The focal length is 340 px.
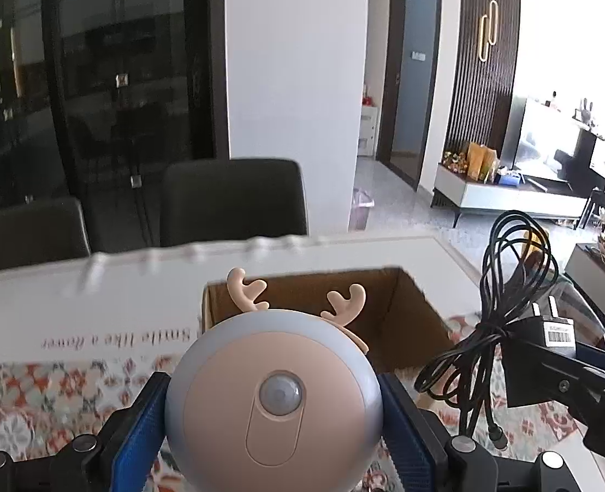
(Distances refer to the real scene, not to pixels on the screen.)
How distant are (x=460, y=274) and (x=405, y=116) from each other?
3372 millimetres

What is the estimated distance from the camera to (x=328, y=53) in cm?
129.8

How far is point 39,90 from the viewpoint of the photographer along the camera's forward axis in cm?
110.6

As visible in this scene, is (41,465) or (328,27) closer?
(41,465)

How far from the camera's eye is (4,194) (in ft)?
4.327

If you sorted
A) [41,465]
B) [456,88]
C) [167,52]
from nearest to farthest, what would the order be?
[41,465], [167,52], [456,88]

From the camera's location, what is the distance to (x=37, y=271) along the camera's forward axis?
0.593 meters

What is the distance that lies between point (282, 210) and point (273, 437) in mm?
816

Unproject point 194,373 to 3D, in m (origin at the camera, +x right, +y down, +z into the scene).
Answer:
(-0.032, 0.037, 0.090)

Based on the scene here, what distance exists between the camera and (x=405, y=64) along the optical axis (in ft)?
10.585

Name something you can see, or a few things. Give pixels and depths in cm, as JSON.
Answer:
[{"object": "open cardboard box", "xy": [408, 323], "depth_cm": 38.4}, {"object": "round reindeer night light", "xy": [273, 413], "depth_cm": 8.2}]

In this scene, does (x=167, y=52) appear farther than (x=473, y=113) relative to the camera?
No

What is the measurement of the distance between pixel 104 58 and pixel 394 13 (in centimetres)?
303.7

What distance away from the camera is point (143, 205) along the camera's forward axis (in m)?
1.559

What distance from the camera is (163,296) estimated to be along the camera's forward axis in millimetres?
554

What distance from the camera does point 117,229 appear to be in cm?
158.5

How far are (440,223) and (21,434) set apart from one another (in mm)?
2720

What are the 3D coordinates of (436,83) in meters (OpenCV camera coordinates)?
(1.146, -1.404, 2.459)
